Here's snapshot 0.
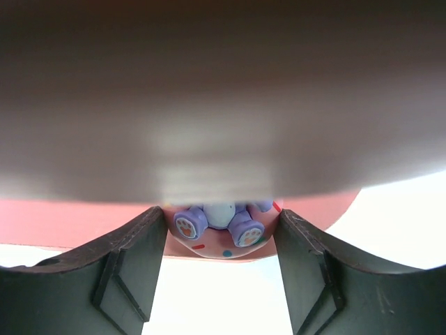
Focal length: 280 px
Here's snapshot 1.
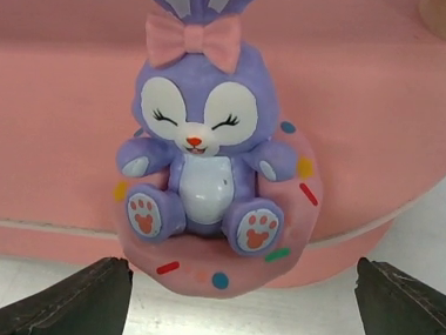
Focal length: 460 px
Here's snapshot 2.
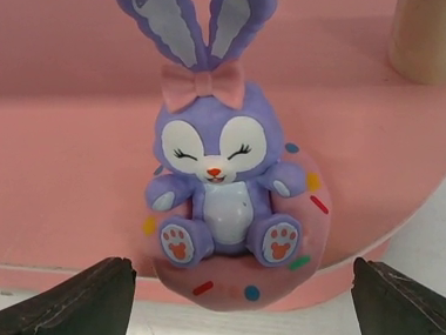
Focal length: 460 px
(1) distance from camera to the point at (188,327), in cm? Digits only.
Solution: 34
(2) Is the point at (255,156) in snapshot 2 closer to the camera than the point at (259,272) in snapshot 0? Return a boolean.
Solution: true
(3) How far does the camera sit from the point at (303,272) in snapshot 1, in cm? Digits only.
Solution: 30
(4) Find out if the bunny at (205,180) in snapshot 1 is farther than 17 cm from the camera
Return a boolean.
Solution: false
